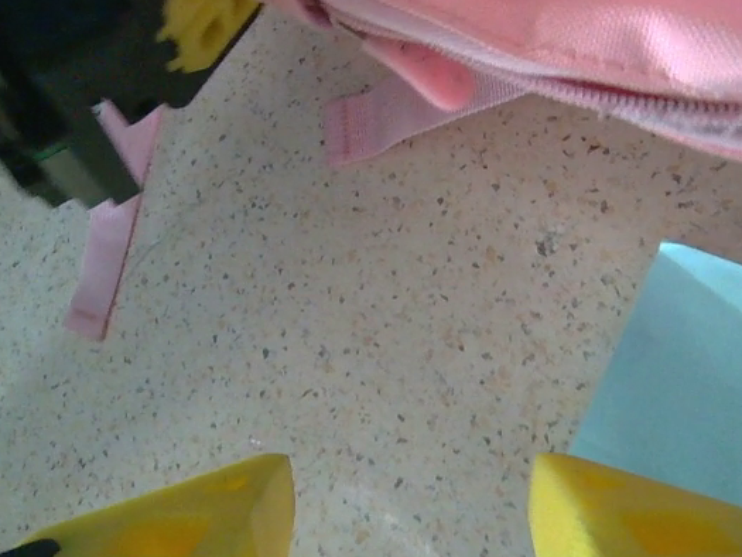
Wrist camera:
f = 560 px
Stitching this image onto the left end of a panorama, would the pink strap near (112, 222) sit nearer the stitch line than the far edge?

no

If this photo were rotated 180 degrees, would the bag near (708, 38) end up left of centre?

yes

